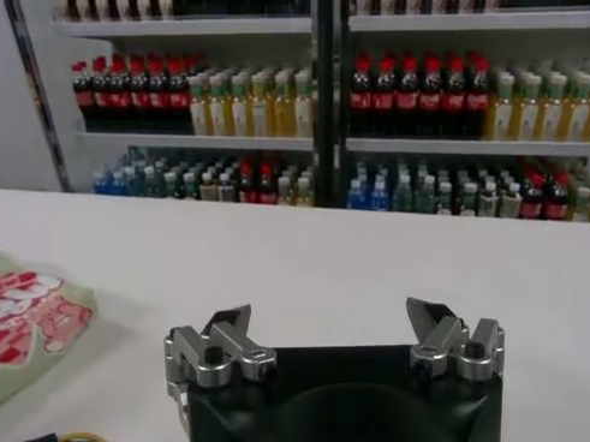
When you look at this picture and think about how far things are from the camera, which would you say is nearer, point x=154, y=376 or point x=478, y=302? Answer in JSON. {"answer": "point x=154, y=376"}
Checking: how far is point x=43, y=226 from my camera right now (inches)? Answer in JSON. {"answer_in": 24.9}
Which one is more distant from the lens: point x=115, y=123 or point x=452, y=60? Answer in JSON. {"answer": "point x=115, y=123"}
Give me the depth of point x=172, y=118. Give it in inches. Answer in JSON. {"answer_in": 56.5}
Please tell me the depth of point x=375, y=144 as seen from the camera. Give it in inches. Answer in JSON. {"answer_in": 49.9}
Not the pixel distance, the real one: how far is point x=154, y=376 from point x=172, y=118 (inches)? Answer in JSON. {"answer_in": 48.4}
